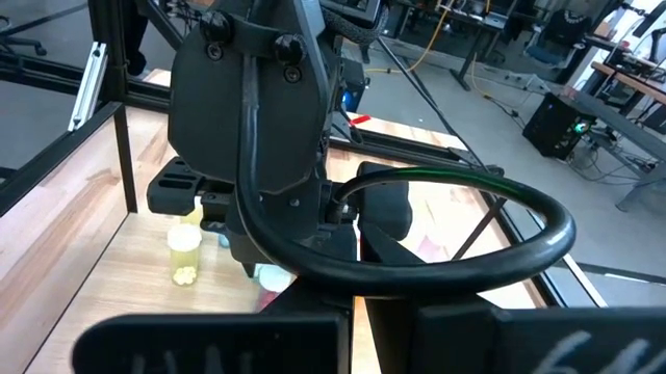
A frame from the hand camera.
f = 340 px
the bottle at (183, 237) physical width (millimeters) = 24
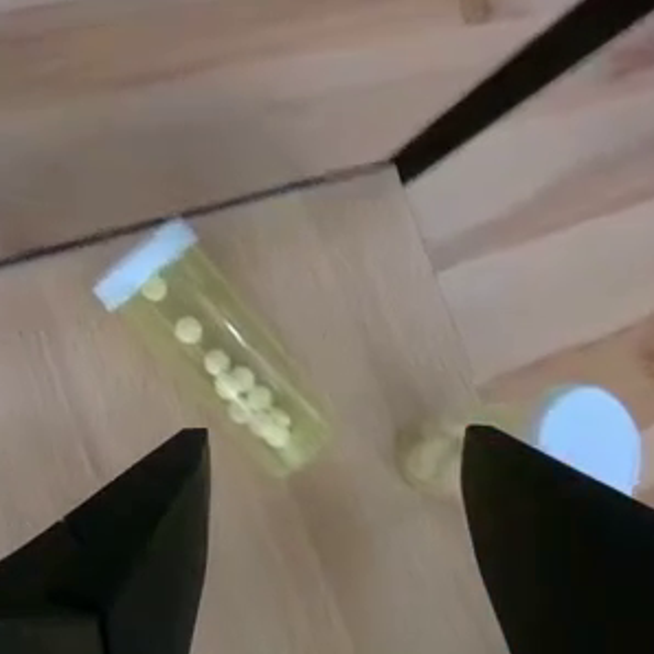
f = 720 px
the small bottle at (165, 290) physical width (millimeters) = 25
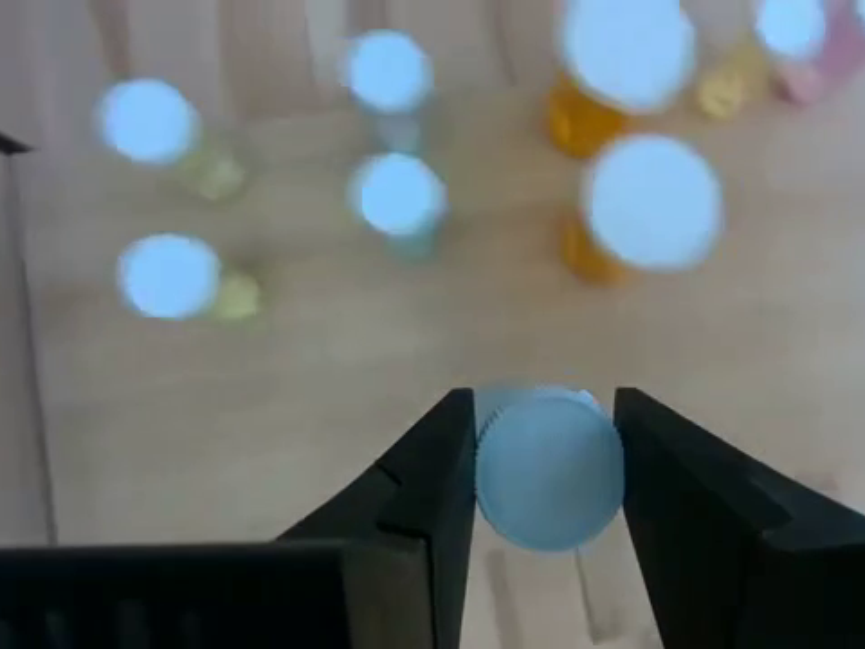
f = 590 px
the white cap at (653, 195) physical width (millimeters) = 46
